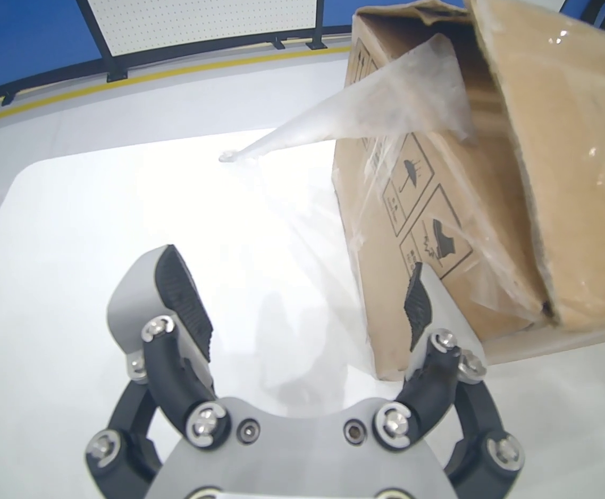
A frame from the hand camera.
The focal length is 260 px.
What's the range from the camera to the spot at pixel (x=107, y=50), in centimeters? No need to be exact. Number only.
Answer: 158
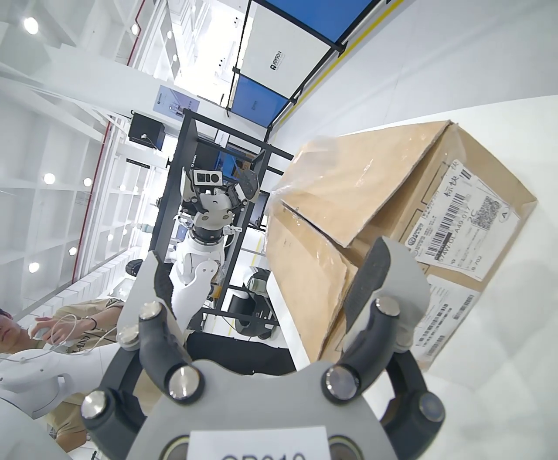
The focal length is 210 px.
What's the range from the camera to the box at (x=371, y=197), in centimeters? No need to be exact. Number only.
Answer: 18
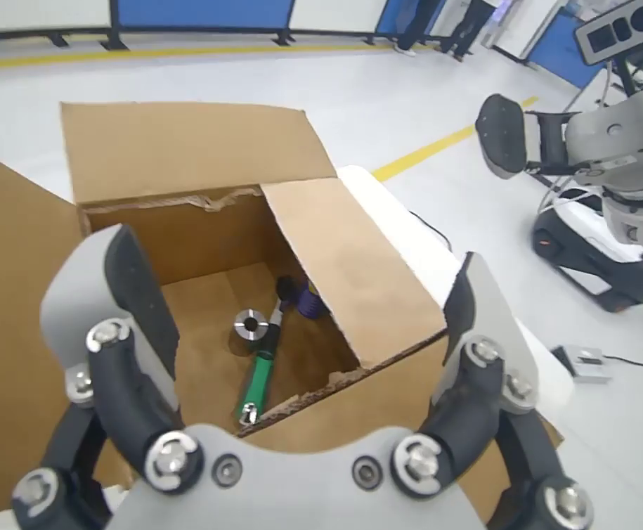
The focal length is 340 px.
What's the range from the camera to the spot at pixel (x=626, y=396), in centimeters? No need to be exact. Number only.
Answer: 150
